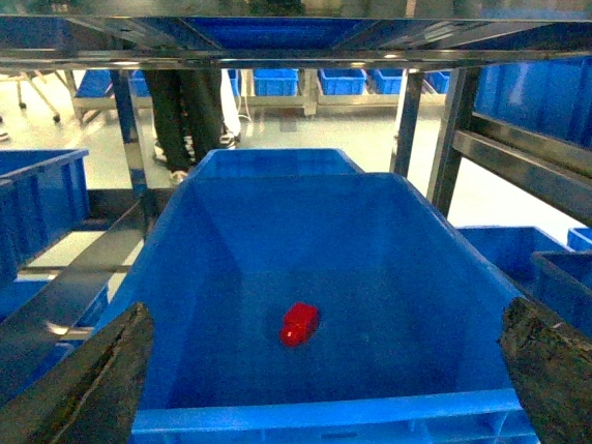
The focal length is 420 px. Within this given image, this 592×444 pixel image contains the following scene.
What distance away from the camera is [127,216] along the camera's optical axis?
36.56 inches

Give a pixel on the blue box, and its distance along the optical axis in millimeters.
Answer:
(315,416), 228 millimeters

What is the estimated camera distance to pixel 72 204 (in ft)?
3.10

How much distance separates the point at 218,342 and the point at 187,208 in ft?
0.61

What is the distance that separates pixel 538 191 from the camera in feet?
2.37

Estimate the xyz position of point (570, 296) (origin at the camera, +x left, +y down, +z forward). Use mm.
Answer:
(-479, 131, 730)

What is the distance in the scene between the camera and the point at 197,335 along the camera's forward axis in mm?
534

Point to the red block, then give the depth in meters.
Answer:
(299, 323), 0.529 meters

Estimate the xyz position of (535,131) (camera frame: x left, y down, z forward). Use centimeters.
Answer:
(-45.7, -17.2, 79.9)

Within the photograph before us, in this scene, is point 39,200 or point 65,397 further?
point 39,200

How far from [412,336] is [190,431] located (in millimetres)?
380

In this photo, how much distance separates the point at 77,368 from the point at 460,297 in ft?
1.30

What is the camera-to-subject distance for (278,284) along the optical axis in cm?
64.6

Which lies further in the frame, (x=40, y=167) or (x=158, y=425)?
(x=40, y=167)

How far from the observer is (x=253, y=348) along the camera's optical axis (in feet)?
1.73

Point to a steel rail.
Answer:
(264,57)

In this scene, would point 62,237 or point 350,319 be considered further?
point 62,237

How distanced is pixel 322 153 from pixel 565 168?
0.53 meters

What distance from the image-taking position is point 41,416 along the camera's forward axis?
0.07 metres

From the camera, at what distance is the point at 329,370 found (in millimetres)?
497
